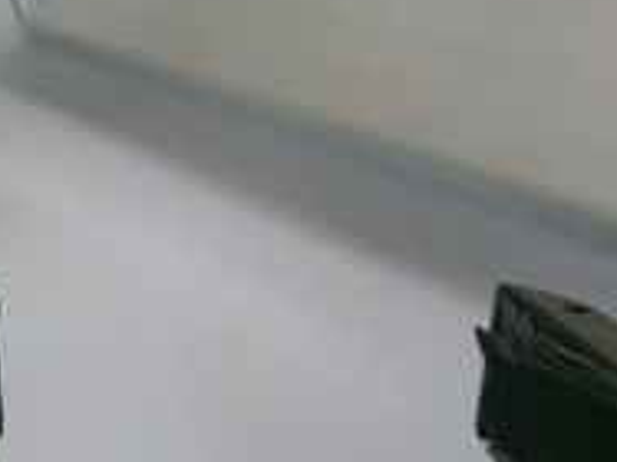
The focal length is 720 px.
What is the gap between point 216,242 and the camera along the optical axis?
0.977ft

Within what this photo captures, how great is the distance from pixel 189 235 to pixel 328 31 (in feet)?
0.422

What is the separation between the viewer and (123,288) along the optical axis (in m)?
0.287

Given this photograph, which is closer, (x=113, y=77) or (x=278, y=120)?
(x=278, y=120)

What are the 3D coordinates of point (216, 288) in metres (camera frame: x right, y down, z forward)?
(-0.037, 0.023, 0.282)

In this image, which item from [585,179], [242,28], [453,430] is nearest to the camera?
[453,430]

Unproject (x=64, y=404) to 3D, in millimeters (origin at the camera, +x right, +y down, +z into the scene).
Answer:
(-91, 64, 253)

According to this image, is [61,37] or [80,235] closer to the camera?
[80,235]

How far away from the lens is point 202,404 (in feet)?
0.814

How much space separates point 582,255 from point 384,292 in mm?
69

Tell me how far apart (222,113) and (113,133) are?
0.184ft

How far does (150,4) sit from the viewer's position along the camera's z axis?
0.403 m

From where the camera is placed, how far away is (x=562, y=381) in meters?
0.088

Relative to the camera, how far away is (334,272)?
11.07 inches

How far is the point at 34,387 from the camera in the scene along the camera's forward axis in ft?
0.847

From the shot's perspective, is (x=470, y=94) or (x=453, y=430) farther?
(x=470, y=94)

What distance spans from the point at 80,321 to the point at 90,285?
18 mm

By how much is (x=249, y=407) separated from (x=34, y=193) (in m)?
0.162

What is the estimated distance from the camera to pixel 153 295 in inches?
11.13

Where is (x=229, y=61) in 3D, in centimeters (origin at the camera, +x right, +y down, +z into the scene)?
(-4.0, -8.3, 35.8)

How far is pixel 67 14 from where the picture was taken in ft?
1.348

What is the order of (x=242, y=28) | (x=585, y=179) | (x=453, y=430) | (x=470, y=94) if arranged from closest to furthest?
(x=453, y=430), (x=585, y=179), (x=470, y=94), (x=242, y=28)

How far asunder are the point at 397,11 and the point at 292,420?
214mm
